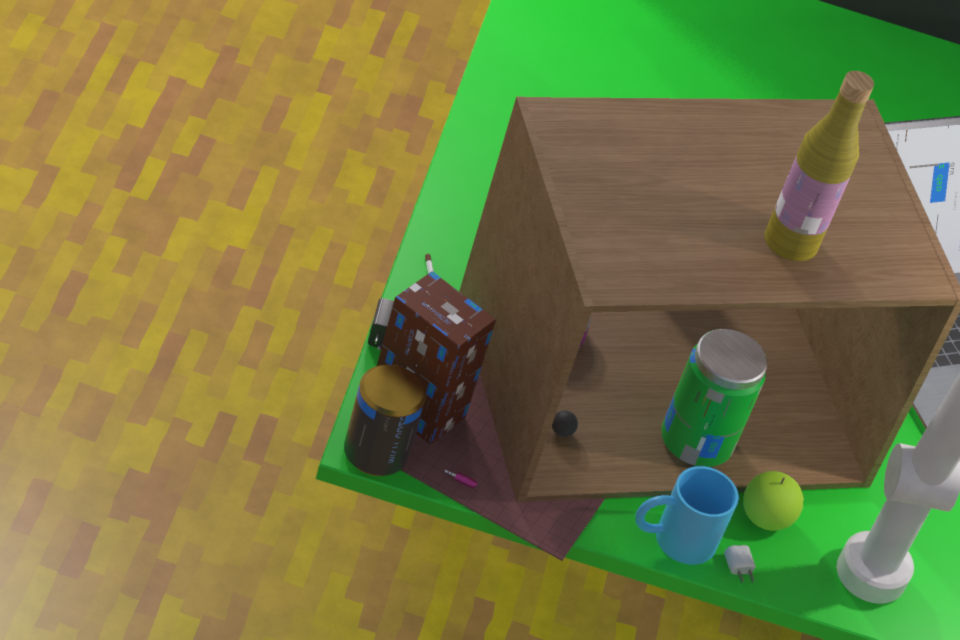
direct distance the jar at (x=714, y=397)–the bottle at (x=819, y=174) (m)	0.32
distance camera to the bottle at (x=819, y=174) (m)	2.49
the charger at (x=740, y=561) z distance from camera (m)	2.68
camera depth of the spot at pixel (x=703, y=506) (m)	2.71
